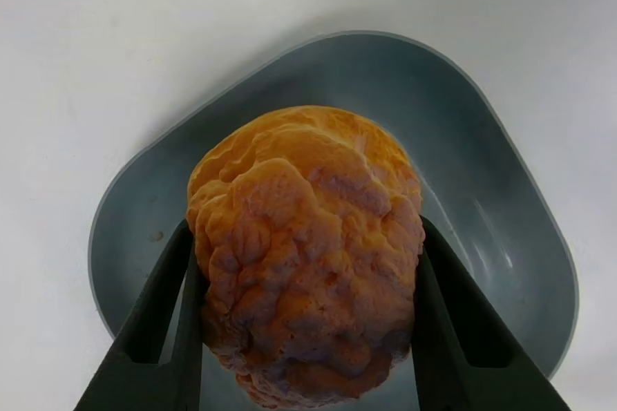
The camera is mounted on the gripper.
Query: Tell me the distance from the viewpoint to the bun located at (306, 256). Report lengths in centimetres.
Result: The bun located at (306, 256) is at a depth of 9.4 centimetres.
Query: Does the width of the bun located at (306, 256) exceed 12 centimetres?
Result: No.
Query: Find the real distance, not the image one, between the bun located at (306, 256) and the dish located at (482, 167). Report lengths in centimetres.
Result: The straight-line distance between the bun located at (306, 256) and the dish located at (482, 167) is 8.8 centimetres.
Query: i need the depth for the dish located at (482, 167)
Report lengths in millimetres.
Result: The dish located at (482, 167) appears at a camera distance of 148 millimetres.
